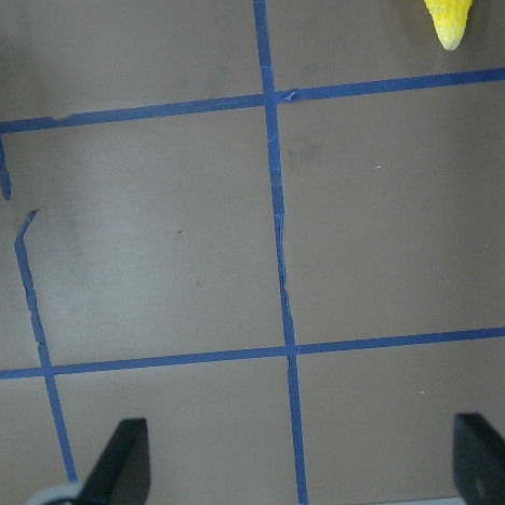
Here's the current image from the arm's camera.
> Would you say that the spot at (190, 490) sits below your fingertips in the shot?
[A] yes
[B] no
A
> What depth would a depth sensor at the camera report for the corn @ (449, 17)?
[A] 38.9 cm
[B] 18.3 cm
A
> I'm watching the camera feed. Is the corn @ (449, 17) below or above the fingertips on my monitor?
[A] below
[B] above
B
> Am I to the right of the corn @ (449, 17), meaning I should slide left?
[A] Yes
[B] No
B
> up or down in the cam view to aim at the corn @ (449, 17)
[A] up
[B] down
A
